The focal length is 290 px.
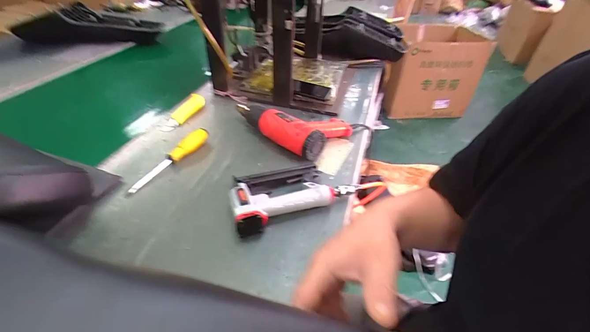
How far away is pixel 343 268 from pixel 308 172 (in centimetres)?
35.6

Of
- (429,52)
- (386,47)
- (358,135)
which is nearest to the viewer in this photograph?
(358,135)

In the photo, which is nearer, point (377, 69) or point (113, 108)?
point (377, 69)

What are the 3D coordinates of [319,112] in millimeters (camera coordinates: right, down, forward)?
(73, -155, 853)

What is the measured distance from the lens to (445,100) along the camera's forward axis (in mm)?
2150

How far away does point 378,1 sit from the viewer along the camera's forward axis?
2206mm

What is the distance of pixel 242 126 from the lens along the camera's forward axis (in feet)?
2.58

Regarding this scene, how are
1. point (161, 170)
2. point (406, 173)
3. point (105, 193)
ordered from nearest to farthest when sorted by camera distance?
point (105, 193), point (161, 170), point (406, 173)

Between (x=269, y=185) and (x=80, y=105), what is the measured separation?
1018 mm

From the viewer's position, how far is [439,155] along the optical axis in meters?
2.05

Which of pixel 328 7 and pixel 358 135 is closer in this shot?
pixel 358 135

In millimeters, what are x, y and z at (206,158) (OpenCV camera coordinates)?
(-200, -16, 662)

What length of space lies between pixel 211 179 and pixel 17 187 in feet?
0.99

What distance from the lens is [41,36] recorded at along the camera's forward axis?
1181 millimetres

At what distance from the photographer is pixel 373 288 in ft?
0.77

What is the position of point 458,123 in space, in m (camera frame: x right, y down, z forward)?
(1.300, -0.338, 2.319)

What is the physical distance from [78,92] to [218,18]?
0.71 meters

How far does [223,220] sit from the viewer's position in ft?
1.77

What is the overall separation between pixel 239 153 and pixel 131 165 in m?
0.23

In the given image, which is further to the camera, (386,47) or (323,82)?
(386,47)

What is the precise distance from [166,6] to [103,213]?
4.651 ft

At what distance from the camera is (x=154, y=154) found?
2.166ft

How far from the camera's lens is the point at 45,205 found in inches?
16.60
